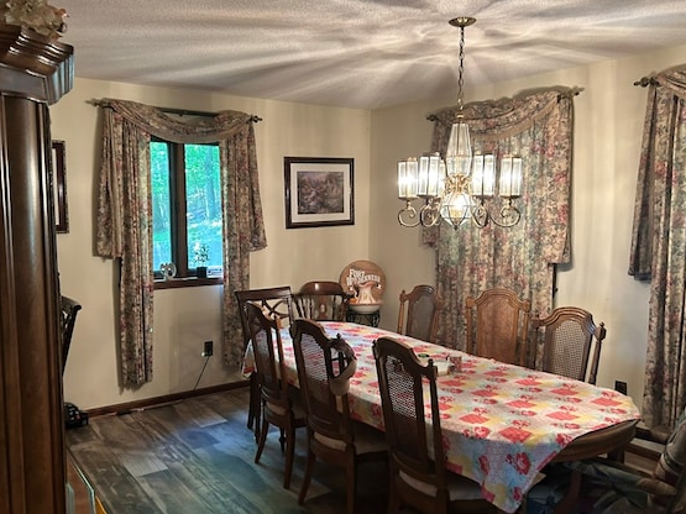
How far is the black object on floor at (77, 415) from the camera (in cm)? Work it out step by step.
Endpoints: (69, 402), (69, 429)
Actual size ≈ 20.1 cm
Apparent size = 429 − 402 = 27 px
Focal length ≈ 570 px
Depth = focal length × actual size / apparent size = 570 × 20.1 / 27 = 424.3 cm
